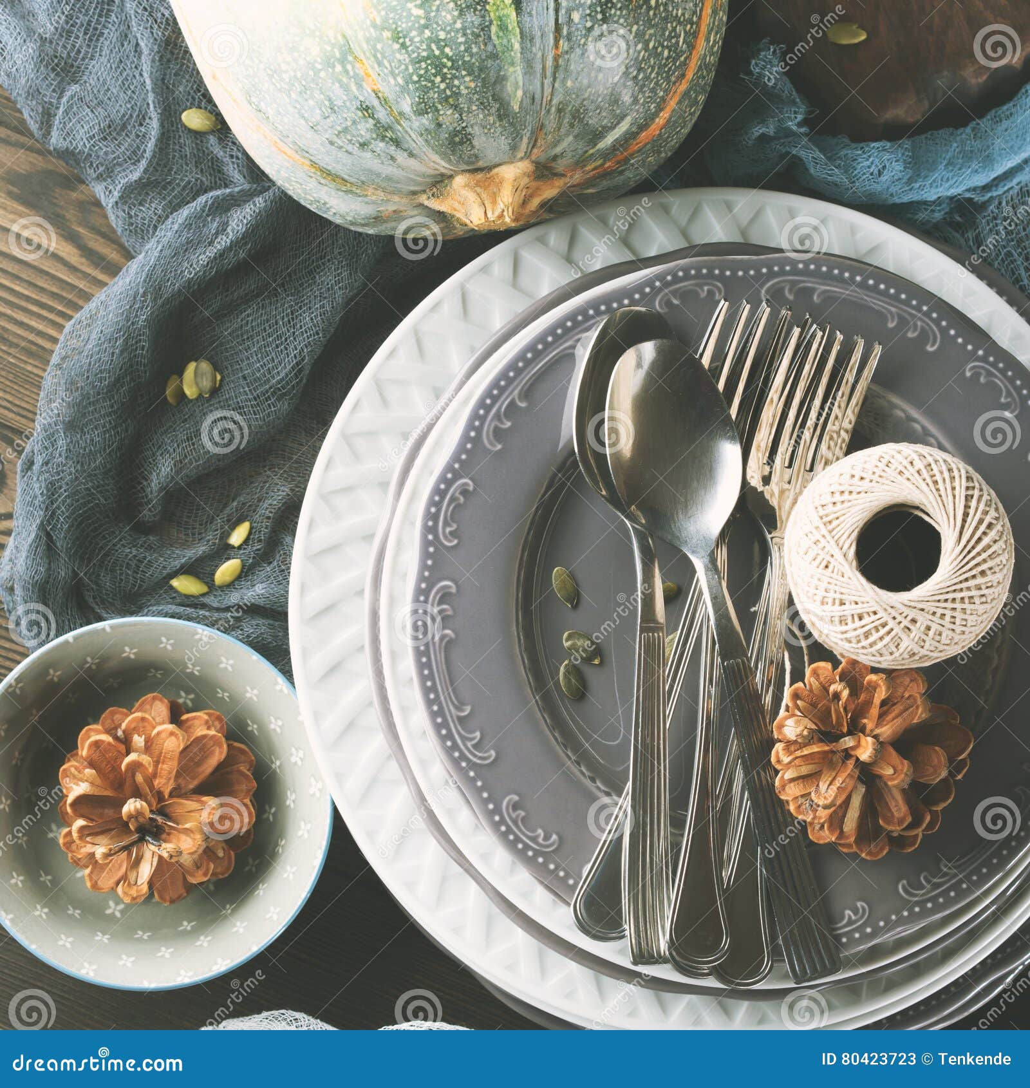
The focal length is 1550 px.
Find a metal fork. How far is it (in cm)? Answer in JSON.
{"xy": [774, 497], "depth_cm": 45.8}
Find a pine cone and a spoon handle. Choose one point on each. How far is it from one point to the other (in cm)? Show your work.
Pine cone: pixel (157, 801), depth ≈ 50.2 cm
Spoon handle: pixel (648, 774), depth ≈ 45.1 cm
Offset in the image plane ≈ 15.6 cm
Depth offset = 50.2 − 45.1 = 5.1 cm
Straight-line distance = √(offset in the image plane² + depth offset²) = √(15.6² + 5.1²) = 16.4 cm
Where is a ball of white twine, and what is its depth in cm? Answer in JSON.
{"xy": [919, 606], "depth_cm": 41.0}
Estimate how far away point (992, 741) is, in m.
0.454
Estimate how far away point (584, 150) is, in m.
0.457
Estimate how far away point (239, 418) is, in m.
0.527
